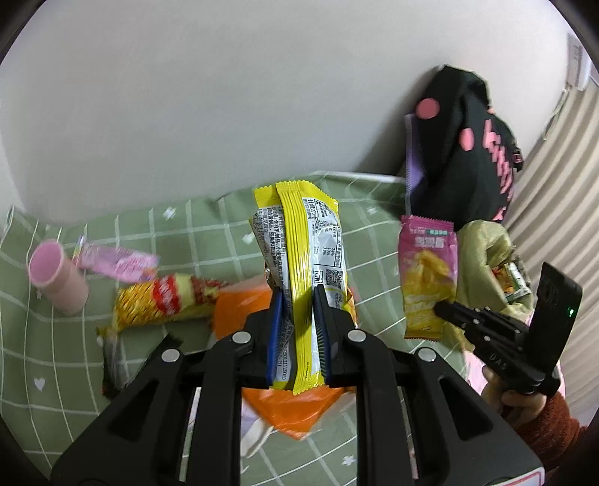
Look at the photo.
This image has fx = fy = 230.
**How distant is point <170, 256> from point <191, 218> (mm)? Answer in JSON.**
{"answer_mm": 58}

**point <186, 200> or point <257, 354> nearer to camera
Answer in JSON.**
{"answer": "point <257, 354>"}

**Measure point <350, 411> to the open yellow-green trash bag at <483, 254>, straight line. I need it in mm. Answer in JSON.**
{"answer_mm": 294}

**Find a pink wrapper and give the pixel. Answer in JSON.**
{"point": [116, 261]}

